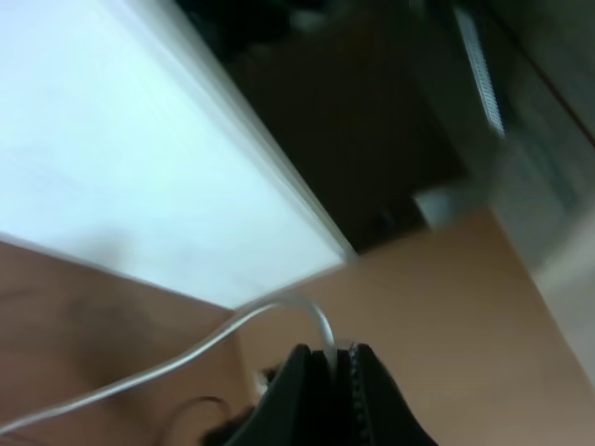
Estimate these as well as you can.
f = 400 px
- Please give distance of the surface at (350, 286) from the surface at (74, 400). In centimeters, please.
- 67.4 centimeters.
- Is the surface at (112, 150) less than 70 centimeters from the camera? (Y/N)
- Y.
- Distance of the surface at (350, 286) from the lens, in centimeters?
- 107.8 centimeters.
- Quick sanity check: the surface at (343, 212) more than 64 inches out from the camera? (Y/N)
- N.
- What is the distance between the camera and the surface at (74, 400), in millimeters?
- 585 millimeters.
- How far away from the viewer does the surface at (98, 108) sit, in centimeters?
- 44.5 centimeters.
